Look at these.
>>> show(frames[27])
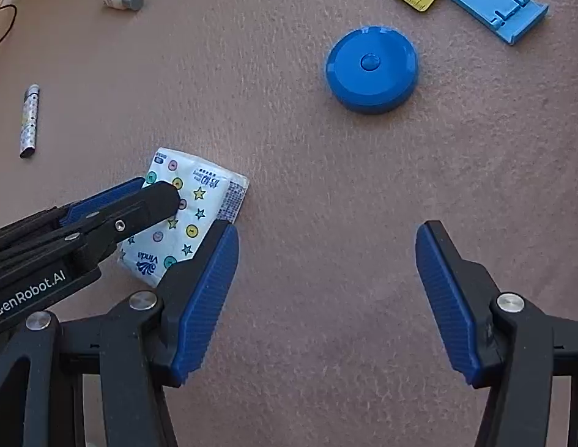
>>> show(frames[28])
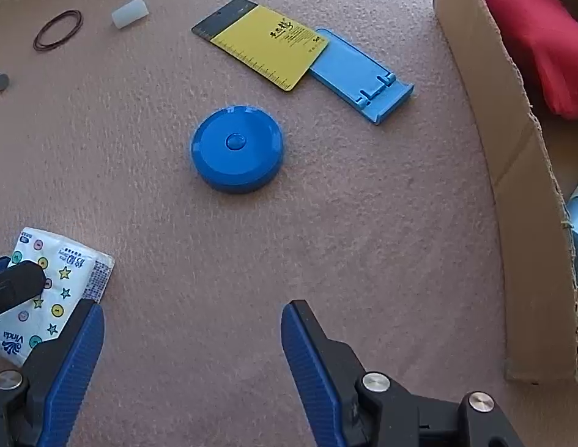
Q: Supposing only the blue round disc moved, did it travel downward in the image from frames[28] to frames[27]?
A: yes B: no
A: B
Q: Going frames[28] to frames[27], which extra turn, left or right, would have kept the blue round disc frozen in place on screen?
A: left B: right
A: B
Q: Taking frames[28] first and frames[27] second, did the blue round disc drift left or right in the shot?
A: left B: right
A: B
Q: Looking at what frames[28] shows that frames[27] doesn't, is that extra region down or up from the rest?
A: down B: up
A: B
